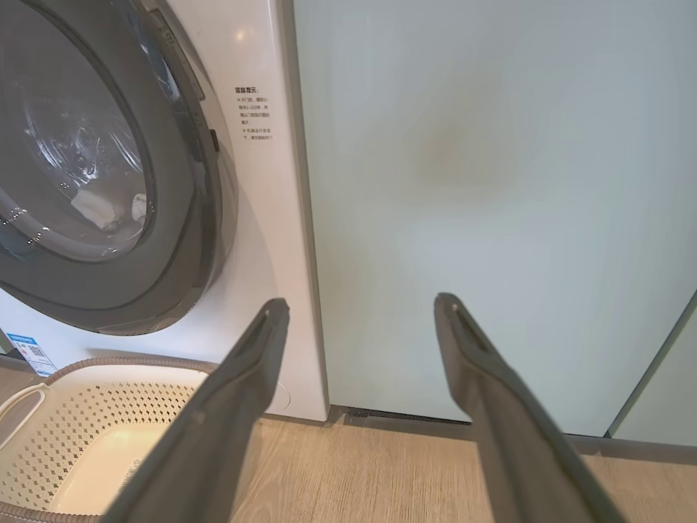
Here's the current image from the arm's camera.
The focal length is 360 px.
[request] What distance is the door located at (x=178, y=240) from the camera at? A rough figure will do.
[reply] 401mm
[request] How far from the door located at (x=178, y=240) is the point at (x=533, y=94)? A rough figure will do.
[reply] 373mm
[request] Distance from the point at (x=643, y=50) to the point at (x=558, y=357)? A rough figure will do.
[reply] 333mm
[request] What is the distance between the camera and the point at (x=643, y=50)? A rough figure will do.
[reply] 267mm
[request] How far is the point at (x=465, y=465) from where the picture was taken? A rough figure will do.
[reply] 560mm
[request] Checking: how far is the point at (x=558, y=357) from my camera right now? A rough figure will do.
[reply] 434mm
[request] Need depth of the point at (x=277, y=99) from the camera. A rough figure will do.
[reply] 340mm
